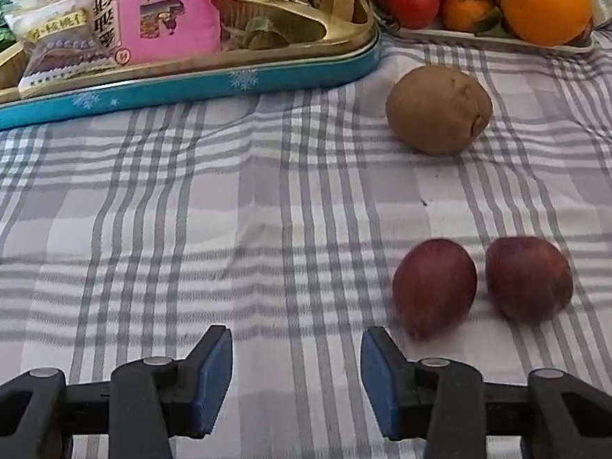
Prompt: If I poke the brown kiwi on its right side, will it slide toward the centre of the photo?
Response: yes

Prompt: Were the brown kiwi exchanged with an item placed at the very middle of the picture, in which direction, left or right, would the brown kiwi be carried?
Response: left

